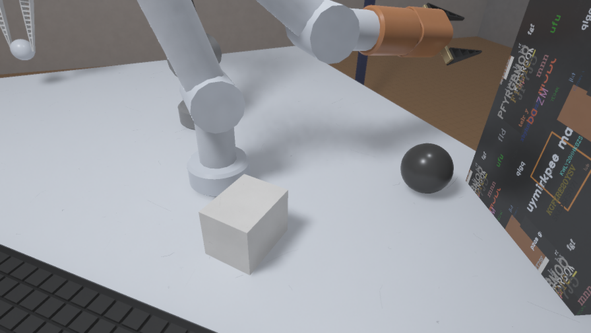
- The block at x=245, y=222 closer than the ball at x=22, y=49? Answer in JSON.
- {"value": true}
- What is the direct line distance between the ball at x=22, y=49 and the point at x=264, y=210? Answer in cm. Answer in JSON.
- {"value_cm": 66}
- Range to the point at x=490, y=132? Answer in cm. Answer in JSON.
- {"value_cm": 45}
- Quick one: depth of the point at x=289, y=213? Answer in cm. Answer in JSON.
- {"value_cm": 44}
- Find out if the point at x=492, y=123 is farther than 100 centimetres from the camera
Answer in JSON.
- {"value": false}
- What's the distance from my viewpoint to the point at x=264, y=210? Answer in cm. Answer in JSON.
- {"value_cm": 36}
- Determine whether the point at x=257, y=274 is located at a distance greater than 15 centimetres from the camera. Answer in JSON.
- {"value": true}
